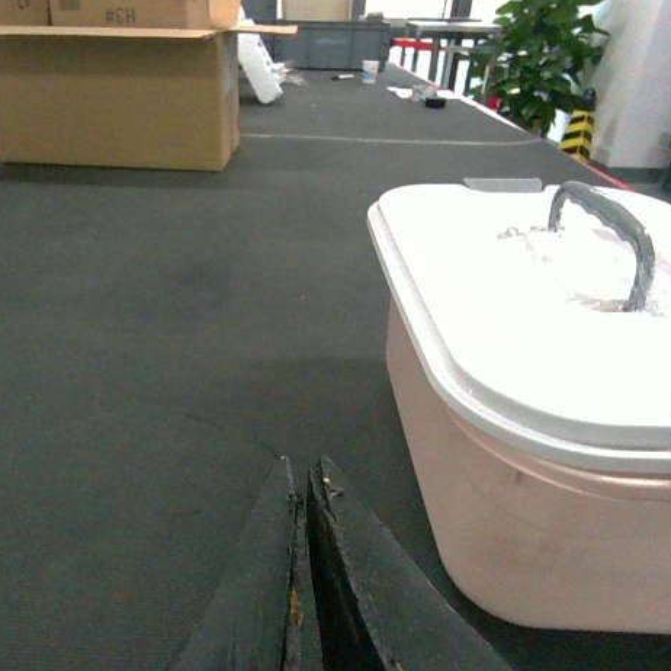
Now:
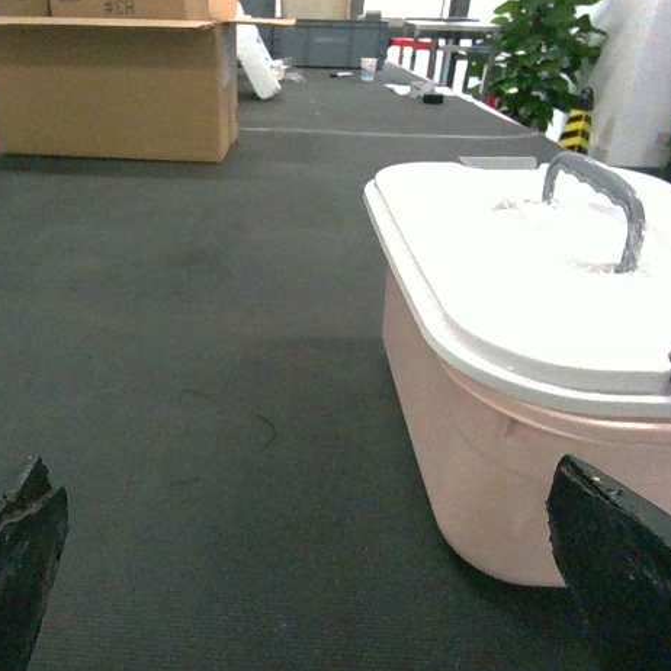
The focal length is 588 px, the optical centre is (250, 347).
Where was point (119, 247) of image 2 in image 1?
[120, 262]
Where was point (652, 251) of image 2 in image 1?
[662, 288]
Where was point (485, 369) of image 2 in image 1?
[491, 420]
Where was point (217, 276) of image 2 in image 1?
[218, 293]
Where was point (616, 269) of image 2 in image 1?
[624, 306]
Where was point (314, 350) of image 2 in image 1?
[316, 372]
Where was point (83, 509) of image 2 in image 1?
[83, 542]
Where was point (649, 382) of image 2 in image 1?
[661, 437]
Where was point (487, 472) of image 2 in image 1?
[492, 517]
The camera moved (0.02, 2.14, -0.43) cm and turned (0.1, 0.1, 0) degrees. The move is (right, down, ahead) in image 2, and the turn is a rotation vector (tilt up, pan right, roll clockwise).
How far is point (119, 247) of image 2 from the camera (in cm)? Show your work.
Same point in image 1: (120, 262)
Lens distortion: small
Without the rotation = (120, 262) rotated by (-0.1, -0.1, 0) degrees = (119, 263)
Disparity in y = 263 − 247 = 16 px
Pixels from centre = 263 − 347 = -84 px
Depth = (focal length × move down − pixels from centre × move ahead) / disparity = (588 × 2.14 − (-84) × (-0.43)) / 16 = (1258.32 − 36.12) / 16 = 1222.2 / 16 = 76.4 cm
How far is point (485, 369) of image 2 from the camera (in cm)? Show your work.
Same point in image 1: (491, 420)
Lens distortion: small
Without the rotation = (491, 420) rotated by (-0.1, -0.1, 0) degrees = (490, 421)
Disparity in y = 421 − 369 = 52 px
Pixels from centre = 421 − 347 = 74 px
Depth = (focal length × move down − pixels from centre × move ahead) / disparity = (588 × 2.14 − 74 × (-0.43)) / 52 = (1258.32 − (-31.82)) / 52 = 1290.14 / 52 = 24.8 cm
